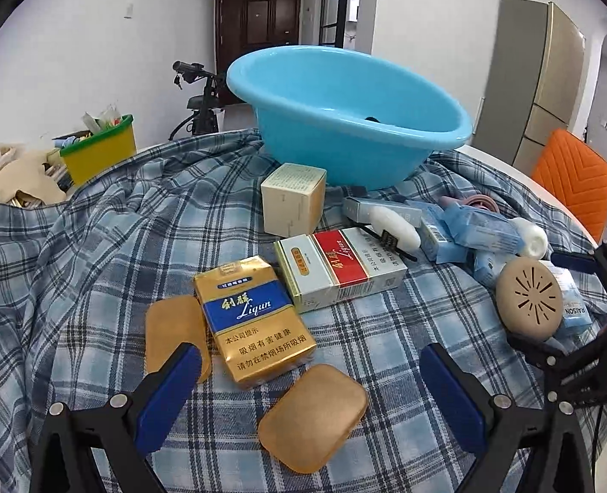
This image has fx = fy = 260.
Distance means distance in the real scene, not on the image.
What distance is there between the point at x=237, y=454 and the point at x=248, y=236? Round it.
7 inches
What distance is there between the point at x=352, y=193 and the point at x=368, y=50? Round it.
60 inches
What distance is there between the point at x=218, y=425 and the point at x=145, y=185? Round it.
12 inches
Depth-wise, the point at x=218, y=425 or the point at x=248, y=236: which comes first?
the point at x=218, y=425
